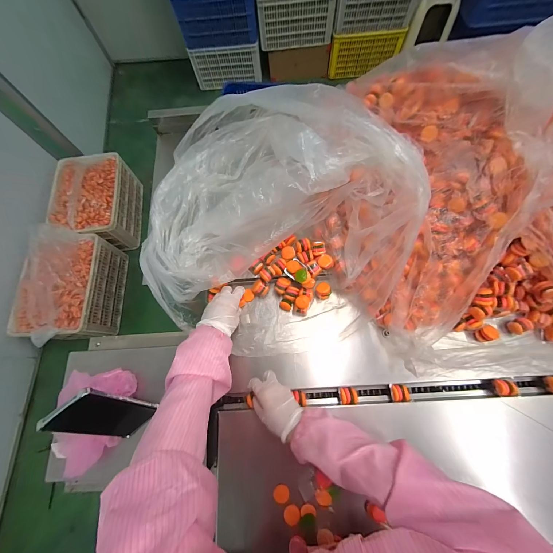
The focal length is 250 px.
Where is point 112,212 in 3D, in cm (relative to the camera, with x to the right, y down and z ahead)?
(-84.3, -33.0, 127.4)

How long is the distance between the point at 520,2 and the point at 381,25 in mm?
704

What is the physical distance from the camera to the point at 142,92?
182.6 cm

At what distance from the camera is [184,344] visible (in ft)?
1.308

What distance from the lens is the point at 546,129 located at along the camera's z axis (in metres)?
0.419

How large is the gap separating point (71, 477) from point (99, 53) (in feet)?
8.251

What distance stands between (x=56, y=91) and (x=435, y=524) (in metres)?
2.166

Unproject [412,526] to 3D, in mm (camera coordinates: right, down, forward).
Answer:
(162, 297, 295)

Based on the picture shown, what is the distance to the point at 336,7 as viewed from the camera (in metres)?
1.474

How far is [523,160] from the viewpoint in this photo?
1.396ft

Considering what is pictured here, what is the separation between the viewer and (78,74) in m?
1.514

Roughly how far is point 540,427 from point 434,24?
2487 millimetres

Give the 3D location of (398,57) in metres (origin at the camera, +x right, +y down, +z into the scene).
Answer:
(0.267, -0.479, 0.545)

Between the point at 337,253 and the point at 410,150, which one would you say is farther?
the point at 337,253

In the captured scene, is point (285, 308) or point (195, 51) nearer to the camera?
point (285, 308)

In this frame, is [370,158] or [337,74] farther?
[337,74]

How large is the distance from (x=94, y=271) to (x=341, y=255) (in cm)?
123.2

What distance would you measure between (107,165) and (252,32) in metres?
1.225

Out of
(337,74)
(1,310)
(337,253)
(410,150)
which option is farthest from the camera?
(337,74)

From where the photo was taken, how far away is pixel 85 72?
1570mm

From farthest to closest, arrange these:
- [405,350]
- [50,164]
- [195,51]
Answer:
[195,51] > [50,164] > [405,350]

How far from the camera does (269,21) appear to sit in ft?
5.006

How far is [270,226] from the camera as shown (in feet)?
1.561
